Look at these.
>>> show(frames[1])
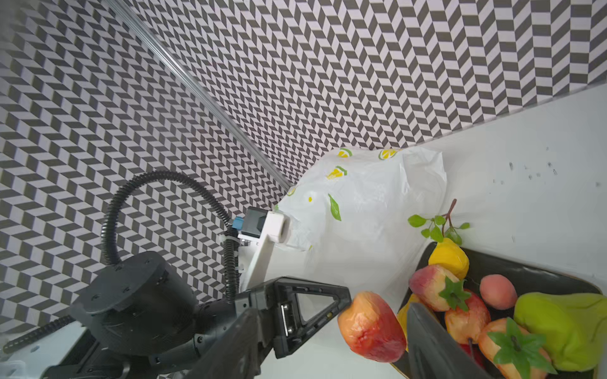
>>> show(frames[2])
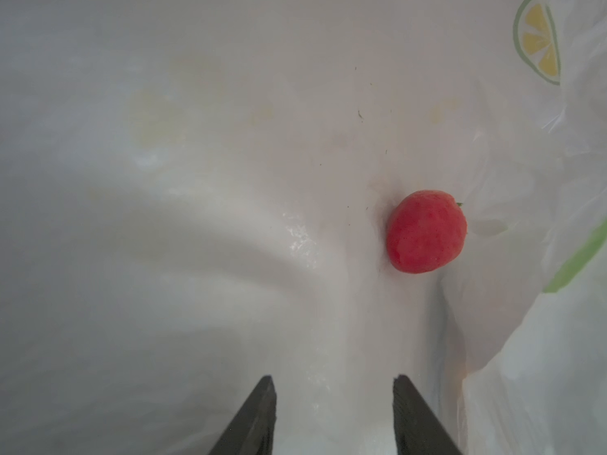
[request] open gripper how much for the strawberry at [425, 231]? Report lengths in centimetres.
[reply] 5.9 cm
